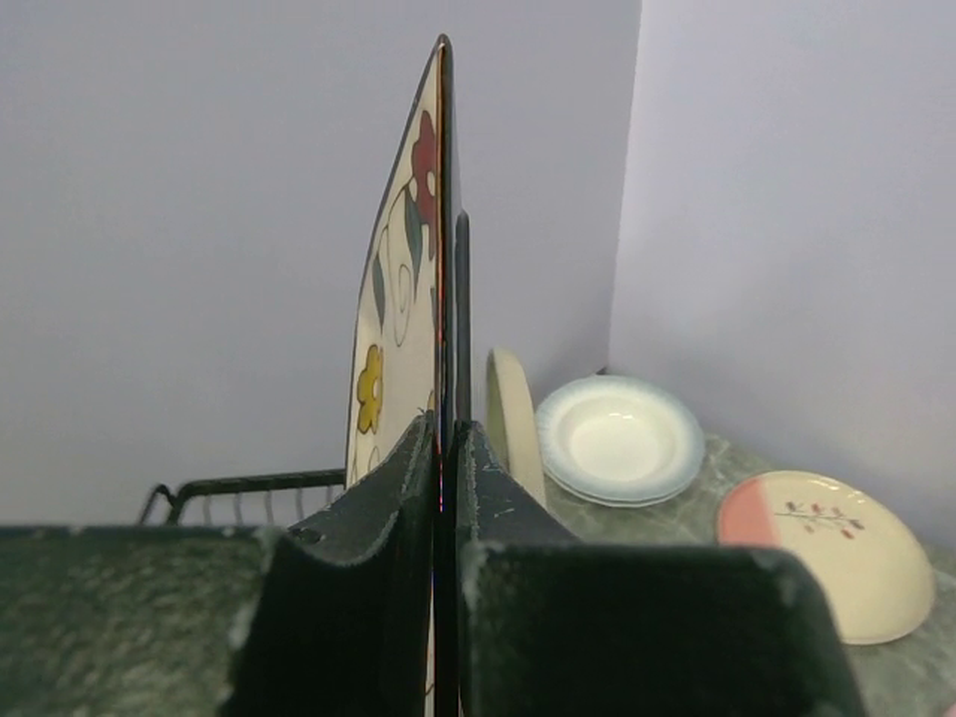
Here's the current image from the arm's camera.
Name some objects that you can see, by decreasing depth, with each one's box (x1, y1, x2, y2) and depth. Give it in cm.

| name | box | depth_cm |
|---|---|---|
| white plate | [538, 376, 705, 506] | 75.6 |
| cream plate | [717, 471, 935, 644] | 60.5 |
| black dish rack | [137, 469, 345, 526] | 44.4 |
| cream plate | [485, 348, 545, 505] | 26.4 |

